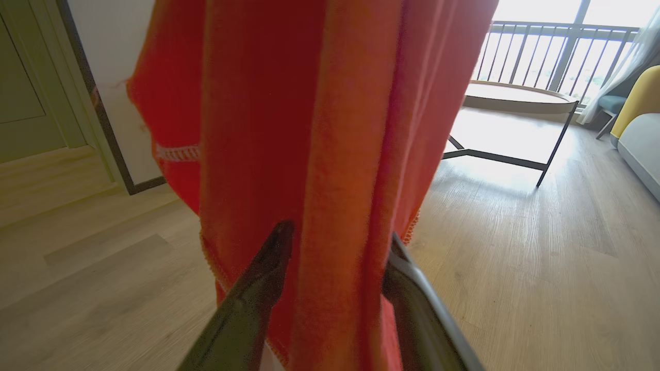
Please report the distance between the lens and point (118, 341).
approximately 0.59 meters
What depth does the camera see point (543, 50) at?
approximately 2.62 meters
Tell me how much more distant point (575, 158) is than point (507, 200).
approximately 0.48 meters
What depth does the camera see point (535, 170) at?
approximately 1.50 meters
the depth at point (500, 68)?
approximately 2.88 meters
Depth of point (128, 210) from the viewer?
approximately 1.09 meters
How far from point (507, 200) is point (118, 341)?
approximately 1.53 meters
